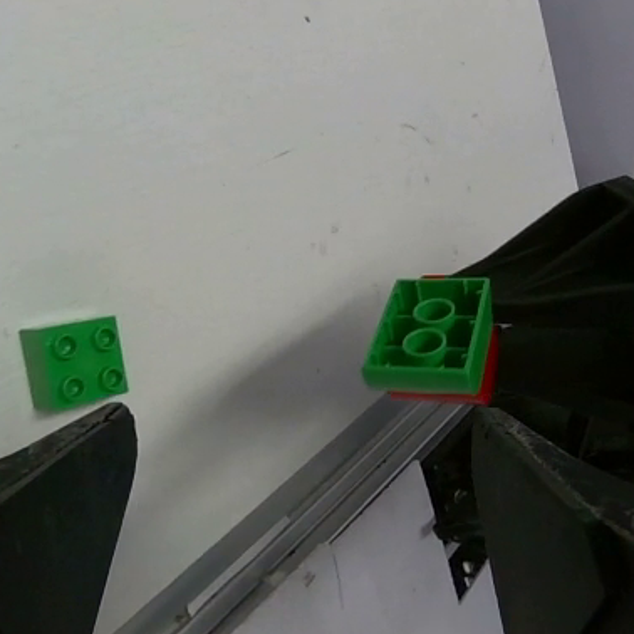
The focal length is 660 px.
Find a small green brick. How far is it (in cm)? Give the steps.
Position in the image: (72, 363)
Edges: (27, 373), (121, 356)
Span in pixels = sqrt((121 - 27)^2 + (373 - 356)^2) = 96 px
Actual span: about 3.5 cm
Distance = focal length * actual span / span in pixels = 660 * 3.5 / 96 = 24.1 cm
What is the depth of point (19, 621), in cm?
9.4
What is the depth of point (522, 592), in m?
0.109
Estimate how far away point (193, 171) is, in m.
0.310
